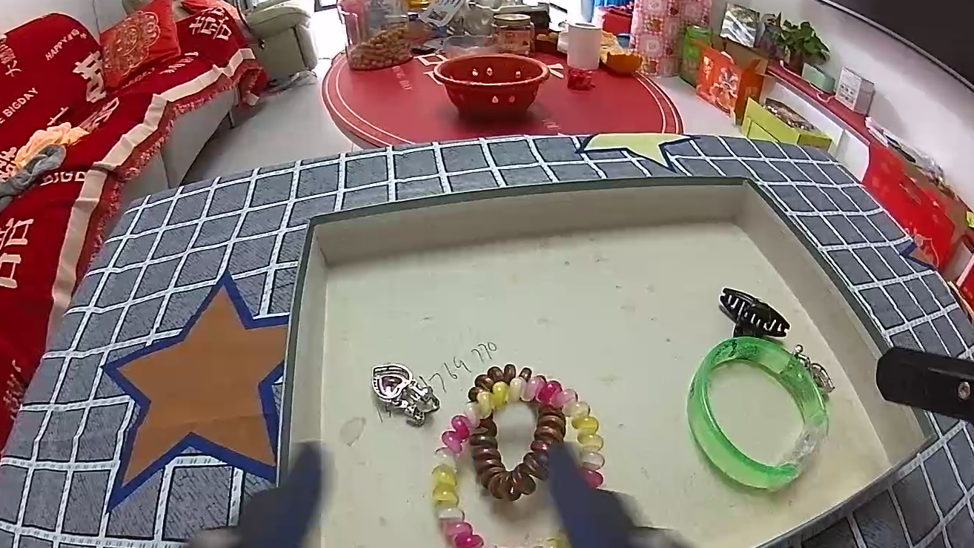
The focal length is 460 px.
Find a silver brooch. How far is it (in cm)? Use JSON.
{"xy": [402, 393], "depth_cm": 19.3}
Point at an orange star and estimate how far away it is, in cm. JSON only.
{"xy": [201, 386], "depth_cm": 21.6}
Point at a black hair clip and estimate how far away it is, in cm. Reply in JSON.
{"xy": [753, 316], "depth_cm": 19.0}
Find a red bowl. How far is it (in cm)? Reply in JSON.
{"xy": [481, 98], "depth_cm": 60.5}
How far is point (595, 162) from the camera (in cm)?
32.9
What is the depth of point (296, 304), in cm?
20.2
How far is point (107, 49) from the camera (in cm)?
131.0
